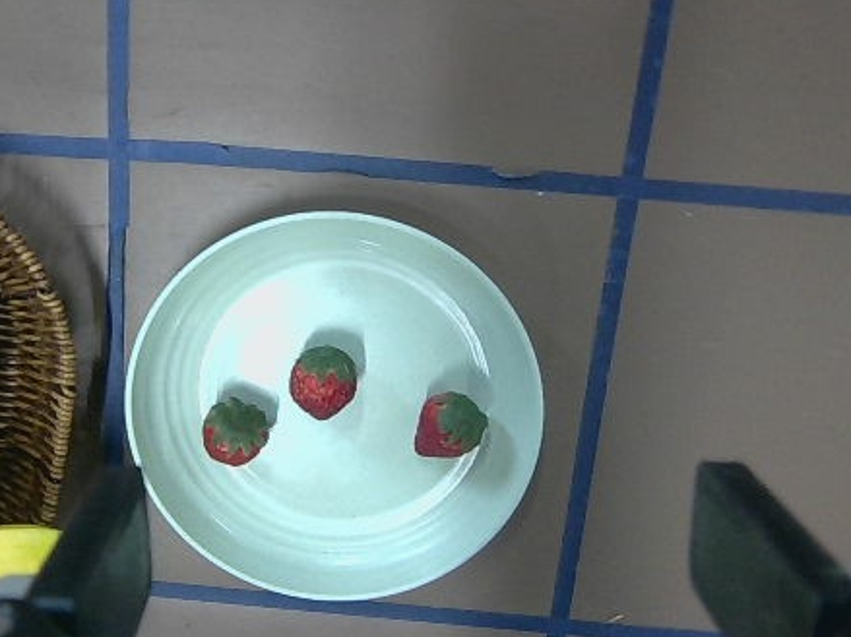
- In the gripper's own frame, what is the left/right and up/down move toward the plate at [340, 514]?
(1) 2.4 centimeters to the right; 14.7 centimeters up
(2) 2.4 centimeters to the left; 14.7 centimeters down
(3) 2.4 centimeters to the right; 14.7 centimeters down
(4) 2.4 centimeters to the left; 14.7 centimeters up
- 2
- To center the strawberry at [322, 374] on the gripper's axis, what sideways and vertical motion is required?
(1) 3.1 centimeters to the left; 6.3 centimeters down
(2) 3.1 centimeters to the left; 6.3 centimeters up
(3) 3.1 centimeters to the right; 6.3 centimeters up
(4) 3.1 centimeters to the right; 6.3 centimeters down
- 1
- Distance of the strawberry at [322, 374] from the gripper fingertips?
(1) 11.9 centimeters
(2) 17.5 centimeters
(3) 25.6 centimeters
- 3
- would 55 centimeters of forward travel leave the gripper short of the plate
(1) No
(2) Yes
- 1
